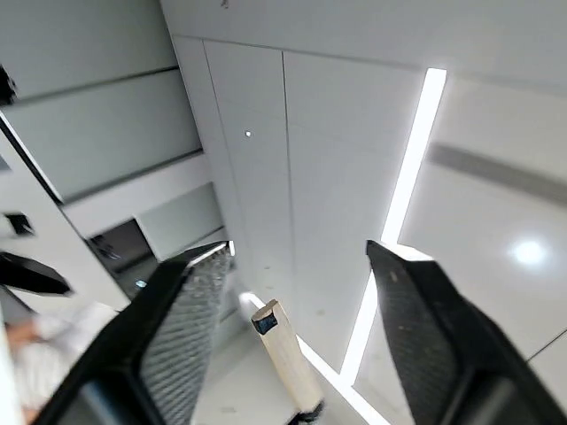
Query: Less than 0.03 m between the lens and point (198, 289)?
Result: no
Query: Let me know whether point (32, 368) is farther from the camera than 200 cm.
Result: no
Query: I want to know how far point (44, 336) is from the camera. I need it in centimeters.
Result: It's roughly 106.5 cm from the lens.
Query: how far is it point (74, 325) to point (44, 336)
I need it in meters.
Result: ~0.106 m
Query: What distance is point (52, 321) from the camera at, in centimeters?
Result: About 108.9 cm.
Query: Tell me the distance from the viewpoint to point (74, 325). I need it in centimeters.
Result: It's roughly 110.4 cm from the lens.
